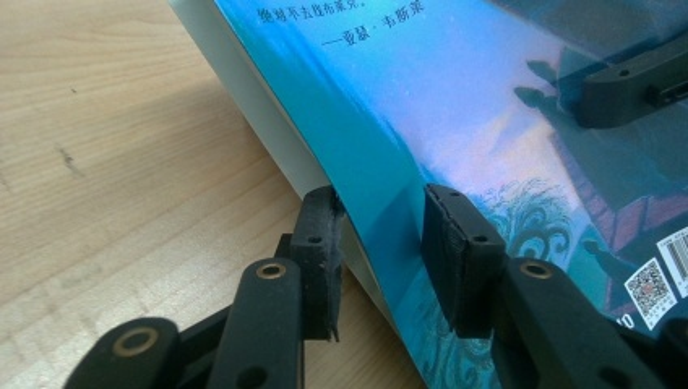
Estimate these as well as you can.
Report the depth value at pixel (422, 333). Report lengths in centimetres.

Around 11.5 cm

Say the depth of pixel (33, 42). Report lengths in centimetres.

Around 16.3 cm

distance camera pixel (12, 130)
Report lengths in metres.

Around 0.143 m

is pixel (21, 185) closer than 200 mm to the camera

Yes

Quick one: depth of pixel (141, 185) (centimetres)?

Around 15.0 cm

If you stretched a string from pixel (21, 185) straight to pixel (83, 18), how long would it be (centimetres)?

Around 9.5 cm

